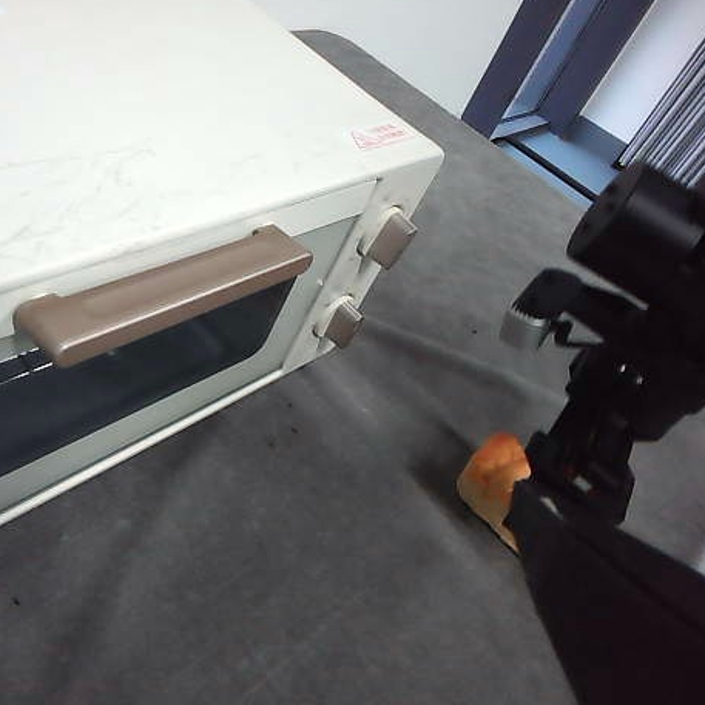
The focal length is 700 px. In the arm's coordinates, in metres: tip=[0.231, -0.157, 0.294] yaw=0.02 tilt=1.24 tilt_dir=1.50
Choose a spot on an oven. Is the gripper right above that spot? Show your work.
Oven: pixel (59, 167)
Where the gripper would land: (189, 672)
Error right in the image ≈ -0.070 m
Error up in the image ≈ 0.188 m
Image right, in the arm's axes = (cos(yaw), sin(yaw)) = (cos(0.02), sin(0.02)) = (1.000, 0.020)
Image up, in the arm's axes = (-sin(yaw), cos(yaw)) = (-0.020, 1.000)
Move = error right × image right + error up × image up = -0.070 × (1.000, 0.020) + 0.188 × (-0.020, 1.000) = (-0.074, 0.187) m
New position = tip + move = (0.231, -0.157) + (-0.074, 0.187) = (0.157, 0.030) m
Length of the move = √((-0.074)² + 0.187²) = 0.201 m
Lined up (within 0.02 m)? 0.201 ≥ 0.02, so no
